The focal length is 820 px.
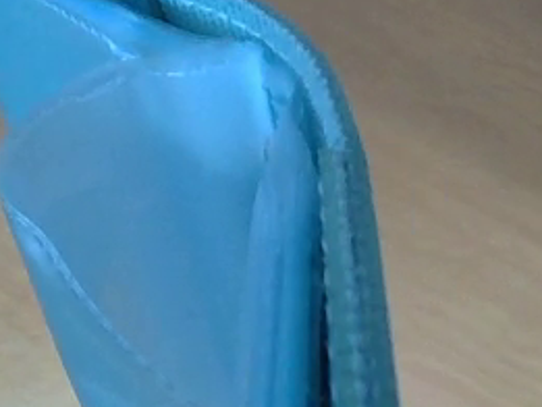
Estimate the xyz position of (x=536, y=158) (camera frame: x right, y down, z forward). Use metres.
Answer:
(0.103, -0.017, 0.315)

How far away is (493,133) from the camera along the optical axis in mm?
321

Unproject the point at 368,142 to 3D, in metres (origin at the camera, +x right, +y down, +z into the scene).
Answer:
(0.040, -0.024, 0.332)

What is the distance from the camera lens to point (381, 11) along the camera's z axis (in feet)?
1.108

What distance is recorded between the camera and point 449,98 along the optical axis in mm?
326

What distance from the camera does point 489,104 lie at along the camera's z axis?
323 mm

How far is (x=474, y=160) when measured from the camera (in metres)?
0.321

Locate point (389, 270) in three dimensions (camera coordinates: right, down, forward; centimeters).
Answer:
(4.7, 2.7, 32.2)

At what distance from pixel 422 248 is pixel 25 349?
17.4 cm

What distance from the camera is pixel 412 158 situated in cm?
32.6

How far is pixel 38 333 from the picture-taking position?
35.2cm

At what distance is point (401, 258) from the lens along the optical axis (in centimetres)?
32.2

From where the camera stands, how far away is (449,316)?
1.031 ft
